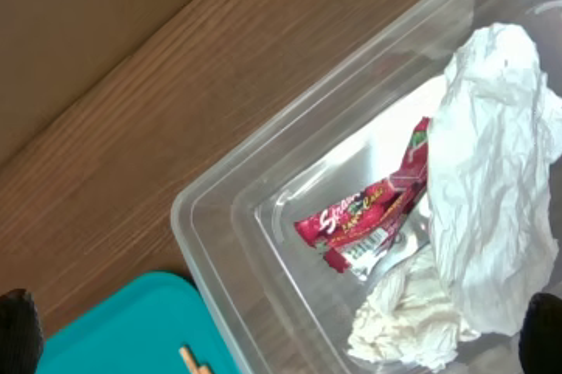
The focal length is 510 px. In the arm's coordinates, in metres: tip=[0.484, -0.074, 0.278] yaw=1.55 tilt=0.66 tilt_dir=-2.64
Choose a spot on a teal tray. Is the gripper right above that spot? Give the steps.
Teal tray: at (112, 368)
Going straight down, the gripper lands at: (422, 234)
Gap right in the image: about -0.267 m
Gap up in the image: about -0.127 m
Image right, in the arm's axes = (cos(yaw), sin(yaw)) = (cos(1.55), sin(1.55)) = (0.021, 1.000)
Image up, in the arm's axes = (-sin(yaw), cos(yaw)) = (-1.000, 0.021)
Move = gap right * image right + gap up * image up = -0.267 * (0.021, 1.000) + (-0.127) * (-1.000, 0.021) = (0.121, -0.270) m
Goal = tip + move = (0.484, -0.074) + (0.121, -0.270) = (0.605, -0.344) m
Distance to move = sqrt(0.121^2 + (-0.270)^2) = 0.296 m
Lined up (within 0.02 m)? 0.296 >= 0.02, so no
